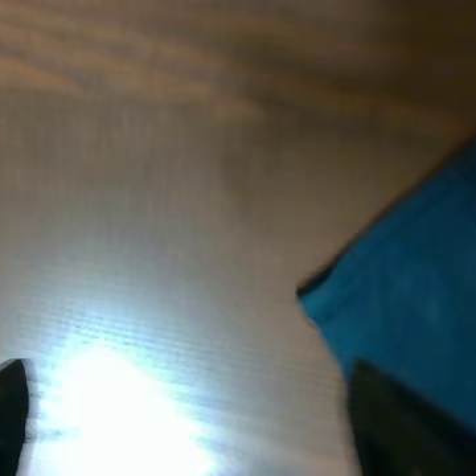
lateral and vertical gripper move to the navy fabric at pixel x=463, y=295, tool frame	Right by 13.6 centimeters, down by 4.3 centimeters.
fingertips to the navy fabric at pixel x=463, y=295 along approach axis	10.8 centimeters.
